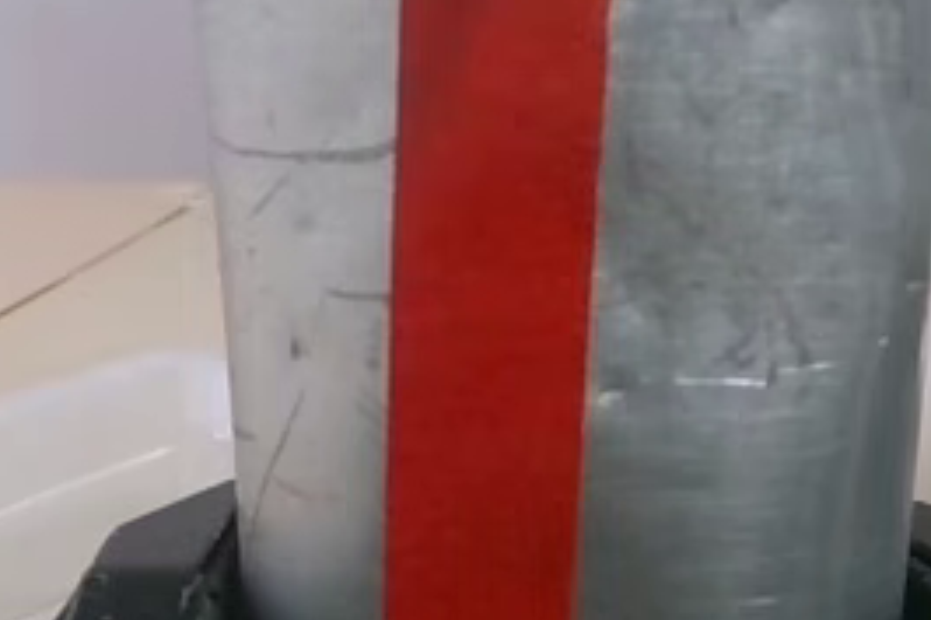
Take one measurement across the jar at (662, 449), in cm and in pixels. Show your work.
True size ≈ 3.6 cm
Edges: (240, 456), (912, 446)
Size in the image = √((912 − 240)² + (456 − 446)²) = 672 px
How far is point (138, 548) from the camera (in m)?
0.08
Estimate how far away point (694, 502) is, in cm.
6.6
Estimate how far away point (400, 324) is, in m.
0.07
